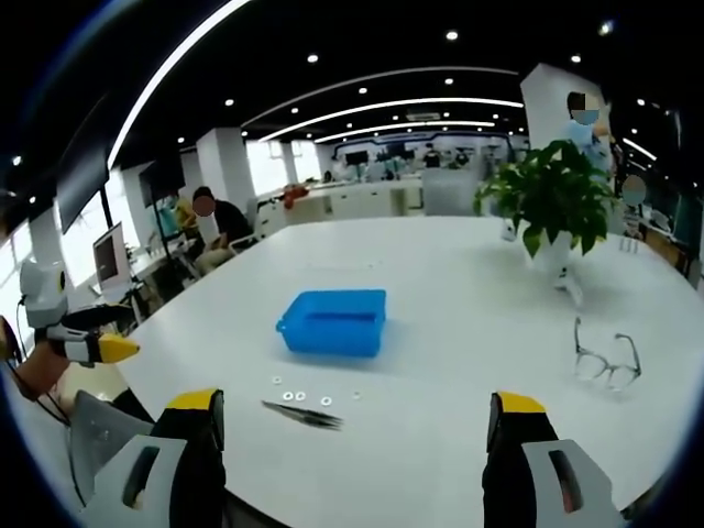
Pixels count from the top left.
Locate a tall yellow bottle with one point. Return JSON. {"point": null}
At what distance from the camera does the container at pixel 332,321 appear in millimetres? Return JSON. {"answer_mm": 434}
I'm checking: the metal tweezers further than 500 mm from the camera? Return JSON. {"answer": false}
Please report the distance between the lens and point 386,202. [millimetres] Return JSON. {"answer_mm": 2656}
